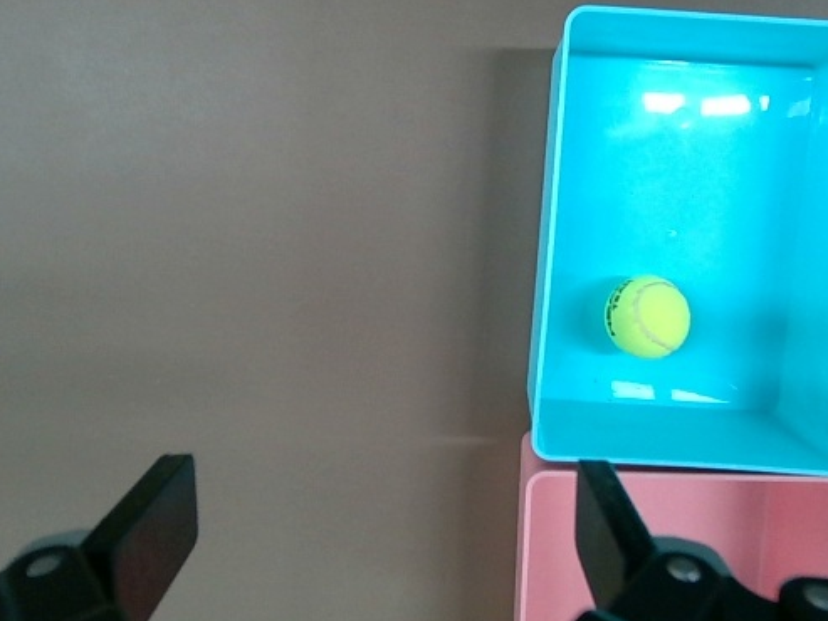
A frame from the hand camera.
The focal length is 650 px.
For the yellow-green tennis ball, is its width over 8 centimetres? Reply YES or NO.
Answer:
NO
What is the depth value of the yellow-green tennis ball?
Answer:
49.3 centimetres
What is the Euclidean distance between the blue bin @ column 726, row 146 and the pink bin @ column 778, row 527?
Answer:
33.6 centimetres
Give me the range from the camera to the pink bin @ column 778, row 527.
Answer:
56.4 centimetres
